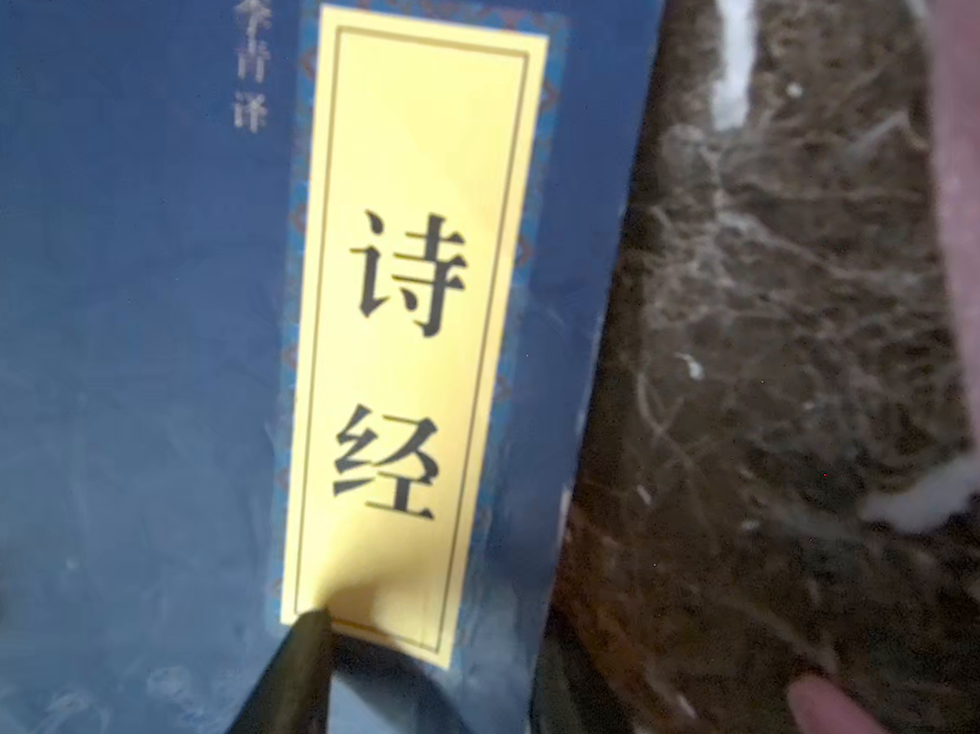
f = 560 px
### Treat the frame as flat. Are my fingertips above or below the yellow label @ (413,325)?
below

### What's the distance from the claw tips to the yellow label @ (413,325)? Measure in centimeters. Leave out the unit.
5.1

